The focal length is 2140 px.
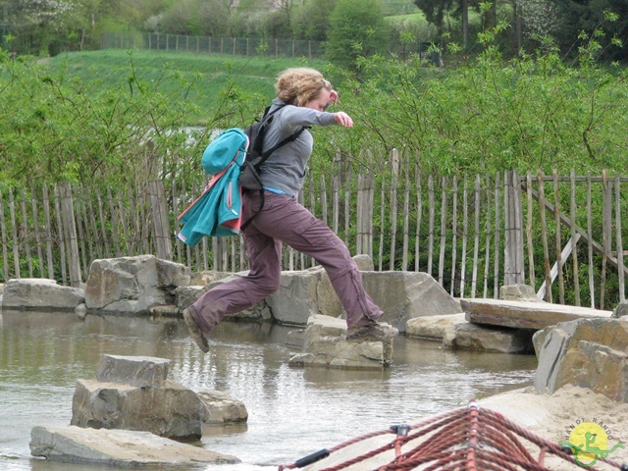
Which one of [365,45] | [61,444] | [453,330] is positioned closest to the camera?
[61,444]

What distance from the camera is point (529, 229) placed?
1845cm

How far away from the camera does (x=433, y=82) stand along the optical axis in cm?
2556

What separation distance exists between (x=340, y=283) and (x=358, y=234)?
24.4 ft

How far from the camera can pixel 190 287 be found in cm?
1946

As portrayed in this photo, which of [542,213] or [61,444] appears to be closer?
[61,444]

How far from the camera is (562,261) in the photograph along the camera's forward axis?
1883 cm

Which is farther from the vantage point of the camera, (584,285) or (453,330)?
(584,285)

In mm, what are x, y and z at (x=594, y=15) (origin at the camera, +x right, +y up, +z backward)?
(8242, 6481, -63004)

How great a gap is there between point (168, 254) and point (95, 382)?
11.8 m

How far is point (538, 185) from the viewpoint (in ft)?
60.8

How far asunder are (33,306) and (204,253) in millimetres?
2093

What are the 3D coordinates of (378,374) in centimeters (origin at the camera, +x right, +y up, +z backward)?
(41, -89, -1366)

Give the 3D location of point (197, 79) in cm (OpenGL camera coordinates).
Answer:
(-150, 200, -2759)

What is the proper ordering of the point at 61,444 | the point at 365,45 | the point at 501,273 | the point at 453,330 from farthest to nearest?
the point at 365,45 > the point at 501,273 > the point at 453,330 > the point at 61,444

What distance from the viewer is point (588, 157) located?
933 inches

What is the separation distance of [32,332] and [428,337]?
3.19m

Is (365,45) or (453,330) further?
(365,45)

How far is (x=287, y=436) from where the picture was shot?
10.0m

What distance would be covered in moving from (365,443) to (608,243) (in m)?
10.9

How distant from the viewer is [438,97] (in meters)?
24.3

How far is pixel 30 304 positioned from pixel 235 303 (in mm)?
7822

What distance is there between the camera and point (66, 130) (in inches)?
988
